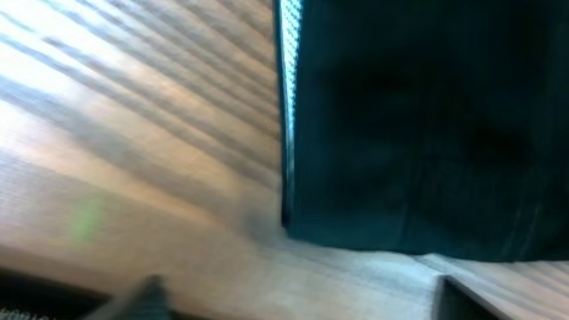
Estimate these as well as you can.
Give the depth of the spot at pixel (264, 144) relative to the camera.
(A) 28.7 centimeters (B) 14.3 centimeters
B
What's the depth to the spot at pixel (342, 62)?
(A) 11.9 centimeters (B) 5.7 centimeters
A
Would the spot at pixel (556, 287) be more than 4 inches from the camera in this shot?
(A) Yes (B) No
A
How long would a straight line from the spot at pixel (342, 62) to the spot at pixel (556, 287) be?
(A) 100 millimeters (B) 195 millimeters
B
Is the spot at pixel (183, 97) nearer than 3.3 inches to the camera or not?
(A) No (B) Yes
A
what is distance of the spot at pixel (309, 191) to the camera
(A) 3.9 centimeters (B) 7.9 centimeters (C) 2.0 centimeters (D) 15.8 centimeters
D
